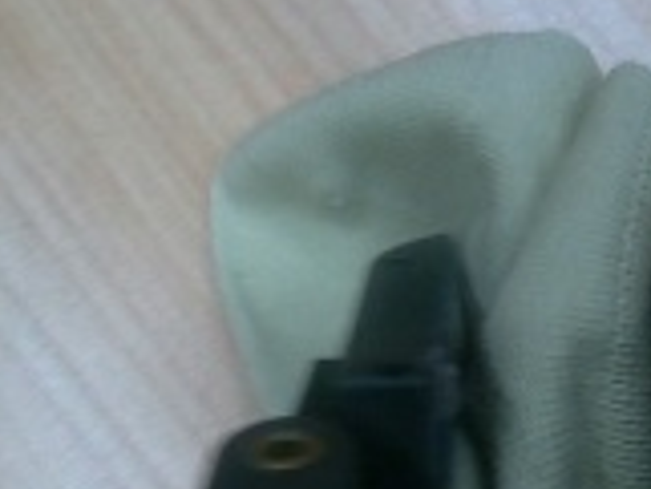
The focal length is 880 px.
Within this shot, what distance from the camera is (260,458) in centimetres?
6.9

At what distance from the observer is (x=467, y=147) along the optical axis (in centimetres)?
9.5

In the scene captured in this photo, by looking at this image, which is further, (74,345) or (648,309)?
(74,345)

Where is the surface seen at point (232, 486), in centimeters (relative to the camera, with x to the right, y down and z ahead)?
(-0.7, 1.8, 6.5)

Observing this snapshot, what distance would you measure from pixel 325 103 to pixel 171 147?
0.031 metres

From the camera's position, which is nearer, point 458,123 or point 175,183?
point 458,123

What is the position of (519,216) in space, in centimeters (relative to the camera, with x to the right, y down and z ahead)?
(2.1, -0.3, 9.2)

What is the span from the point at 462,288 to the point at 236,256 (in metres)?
0.030

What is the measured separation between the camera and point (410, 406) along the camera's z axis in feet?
0.230

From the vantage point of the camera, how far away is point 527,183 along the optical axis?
92 millimetres

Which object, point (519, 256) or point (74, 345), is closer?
point (519, 256)

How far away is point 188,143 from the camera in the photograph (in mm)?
125

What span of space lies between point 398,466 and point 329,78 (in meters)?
0.069

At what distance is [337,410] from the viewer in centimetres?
7.1

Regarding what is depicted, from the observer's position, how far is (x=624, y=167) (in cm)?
8.8

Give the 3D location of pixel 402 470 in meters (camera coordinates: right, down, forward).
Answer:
(0.006, 0.018, 0.070)

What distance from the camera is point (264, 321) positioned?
4.10 inches

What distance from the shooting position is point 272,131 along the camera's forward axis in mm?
106

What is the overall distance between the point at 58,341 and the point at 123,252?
0.046 ft
